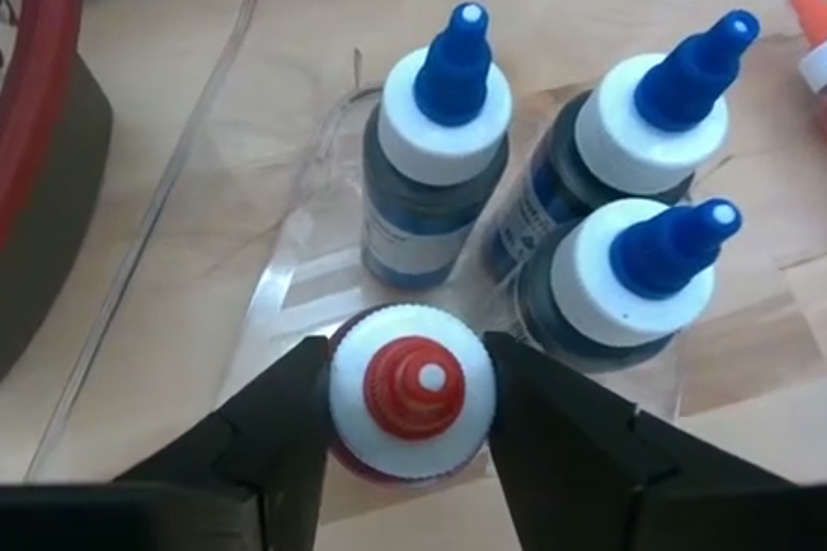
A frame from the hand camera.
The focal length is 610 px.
[request] Measuring each object's horizontal distance from the right edge of the image, which is closer, the bottle at x=436, y=144 or the blue cap at x=684, y=84? Format: JSON
[reply] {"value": "the blue cap"}
[request] Which vertical edge of the frame is the closest one to the blue cap at x=684, y=84, right or left? Format: JSON
[reply] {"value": "right"}
